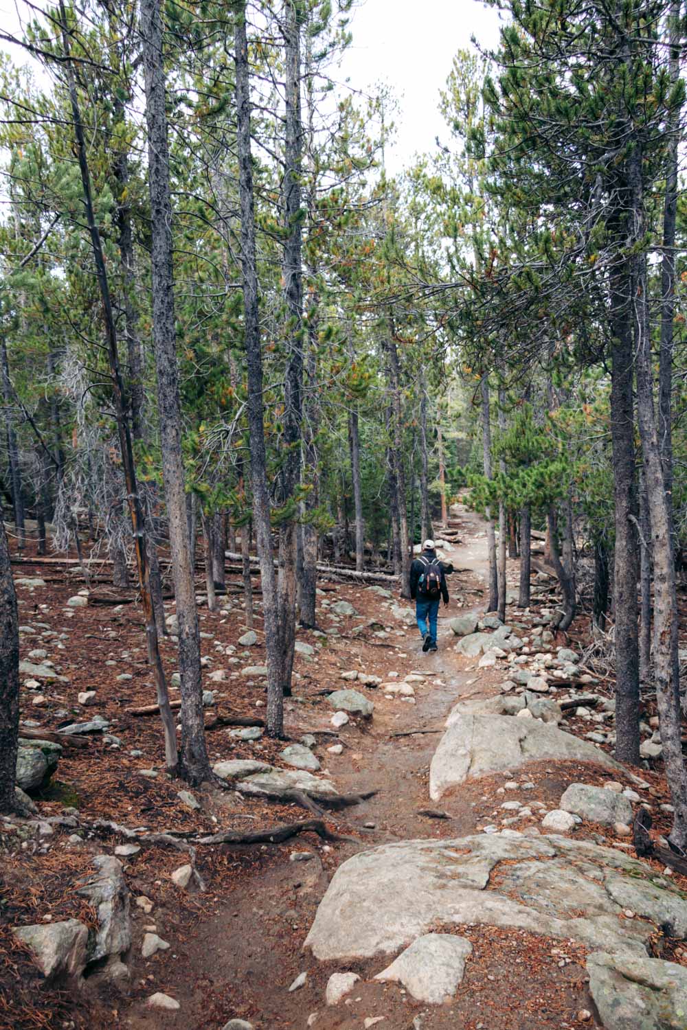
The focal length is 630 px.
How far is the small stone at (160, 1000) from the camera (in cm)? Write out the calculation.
Endpoints: (146, 1000), (180, 1006)
Physical size ≈ 21.7 cm
Size in pixels = sqrt((180 - 146)^2 + (1006 - 1000)^2) = 35 px
Depth = focal length * physical size / size in pixels = 630 * 21.7 / 35 = 390.6 cm
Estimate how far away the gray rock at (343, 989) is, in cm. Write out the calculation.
Endpoints: (326, 1004), (358, 975)
Physical size ≈ 27.4 cm
Size in pixels = sqrt((358 - 326)^2 + (1004 - 975)^2) = 43 px
Depth = focal length * physical size / size in pixels = 630 * 27.4 / 43 = 401.4 cm
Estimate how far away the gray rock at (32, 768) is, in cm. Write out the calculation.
Endpoints: (32, 747), (32, 790)
Physical size ≈ 38.2 cm
Size in pixels = 790 - 747 = 43 px
Depth = focal length * physical size / size in pixels = 630 * 38.2 / 43 = 559.7 cm
